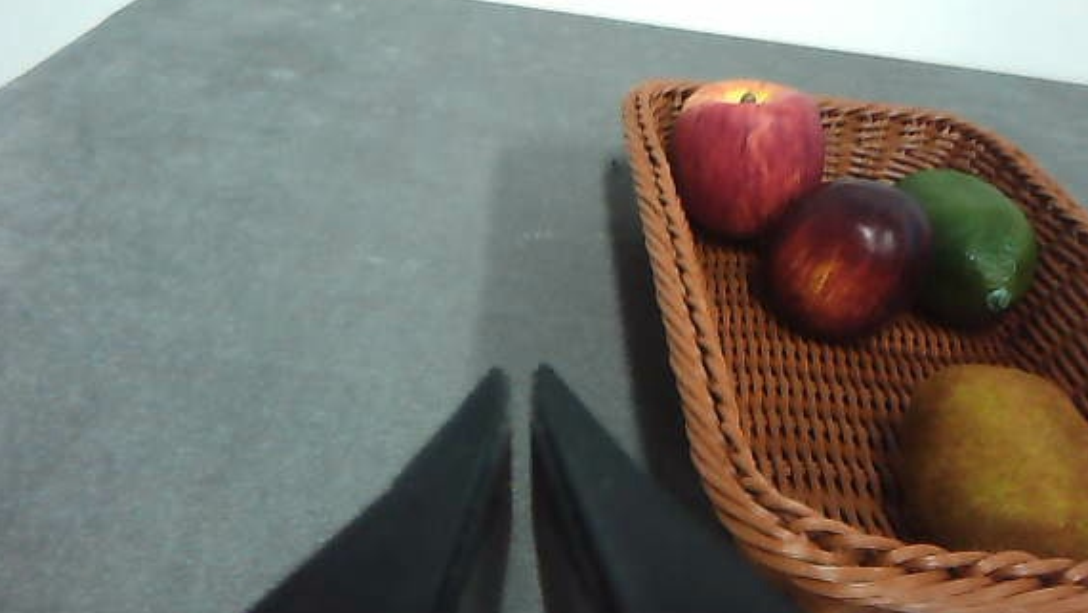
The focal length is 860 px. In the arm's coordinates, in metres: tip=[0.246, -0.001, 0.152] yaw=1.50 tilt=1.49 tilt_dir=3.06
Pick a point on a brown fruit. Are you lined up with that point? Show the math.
Brown fruit: pixel (1004, 461)
Going straight down, the gripper lands: below the picture
Error right in the picture ≈ 0.149 m
Error up in the picture ≈ 0.095 m
Picture right, in the arm's axes = (cos(yaw), sin(yaw)) = (cos(1.50), sin(1.50)) = (0.071, 0.997)
Picture up, in the arm's axes = (-sin(yaw), cos(yaw)) = (-0.997, 0.071)
Move = error right × picture right + error up × picture up = 0.149 × (0.071, 0.997) + 0.095 × (-0.997, 0.071) = (-0.084, 0.155) m
Goal = tip + move = (0.246, -0.001) + (-0.084, 0.155) = (0.162, 0.154) m
Length of the move = √((-0.084)² + 0.155²) = 0.176 m
Lined up (within 0.02 m)? 0.176 ≥ 0.02, so no
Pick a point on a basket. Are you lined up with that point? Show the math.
Basket: pixel (699, 356)
Going straight down, the gripper lands: below the picture
Error right in the picture ≈ 0.060 m
Error up in the picture ≈ 0.114 m
Picture right, in the arm's axes = (cos(yaw), sin(yaw)) = (cos(1.50), sin(1.50)) = (0.071, 0.997)
Picture up, in the arm's axes = (-sin(yaw), cos(yaw)) = (-0.997, 0.071)
Move = error right × picture right + error up × picture up = 0.060 × (0.071, 0.997) + 0.114 × (-0.997, 0.071) = (-0.109, 0.068) m
Goal = tip + move = (0.246, -0.001) + (-0.109, 0.068) = (0.137, 0.067) m
Length of the move = √((-0.109)² + 0.068²) = 0.128 m
Lined up (within 0.02 m)? 0.128 ≥ 0.02, so no
